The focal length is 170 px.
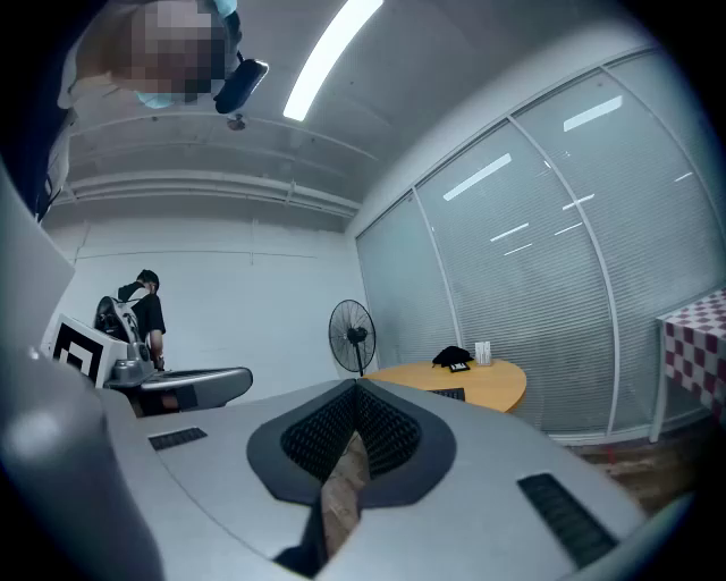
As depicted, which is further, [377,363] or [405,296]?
[377,363]

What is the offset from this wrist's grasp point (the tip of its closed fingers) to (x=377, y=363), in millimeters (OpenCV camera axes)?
(197, 895, 1995)

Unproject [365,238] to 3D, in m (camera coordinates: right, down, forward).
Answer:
(0.048, -0.720, 2.348)

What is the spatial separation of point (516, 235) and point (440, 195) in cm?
78.0

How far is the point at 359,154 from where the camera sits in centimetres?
228.5

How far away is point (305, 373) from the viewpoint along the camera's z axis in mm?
1760

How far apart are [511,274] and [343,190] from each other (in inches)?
106.77

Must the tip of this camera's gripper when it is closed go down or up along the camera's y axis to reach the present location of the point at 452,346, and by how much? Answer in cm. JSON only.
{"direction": "down", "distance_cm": 37.2}

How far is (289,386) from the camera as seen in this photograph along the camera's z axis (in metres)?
1.627

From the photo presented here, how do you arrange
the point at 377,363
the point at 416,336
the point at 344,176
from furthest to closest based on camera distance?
1. the point at 344,176
2. the point at 377,363
3. the point at 416,336

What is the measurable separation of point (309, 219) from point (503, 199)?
7.914ft

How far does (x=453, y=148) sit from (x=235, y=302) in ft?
8.880

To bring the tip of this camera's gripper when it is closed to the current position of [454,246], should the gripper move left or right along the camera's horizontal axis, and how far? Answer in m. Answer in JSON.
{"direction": "right", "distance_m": 0.791}

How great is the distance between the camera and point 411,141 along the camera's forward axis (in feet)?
5.357

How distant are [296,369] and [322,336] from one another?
0.486 m

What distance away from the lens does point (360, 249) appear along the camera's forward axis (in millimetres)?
2454

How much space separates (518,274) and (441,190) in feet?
3.318

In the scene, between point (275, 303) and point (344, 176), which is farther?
point (344, 176)

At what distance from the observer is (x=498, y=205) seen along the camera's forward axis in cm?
101.7

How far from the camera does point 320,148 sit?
2.121 meters

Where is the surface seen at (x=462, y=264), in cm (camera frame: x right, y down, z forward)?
(82.1, -20.7, 128.8)

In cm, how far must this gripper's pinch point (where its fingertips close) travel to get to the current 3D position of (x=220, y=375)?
11.5

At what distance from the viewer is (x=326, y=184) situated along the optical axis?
2.511m

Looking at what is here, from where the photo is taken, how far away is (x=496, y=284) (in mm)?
1067

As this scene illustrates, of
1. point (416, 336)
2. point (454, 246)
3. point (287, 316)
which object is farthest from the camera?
point (287, 316)

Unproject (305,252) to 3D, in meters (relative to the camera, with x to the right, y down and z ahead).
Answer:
(-0.774, -0.513, 2.246)

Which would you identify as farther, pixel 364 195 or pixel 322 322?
pixel 364 195
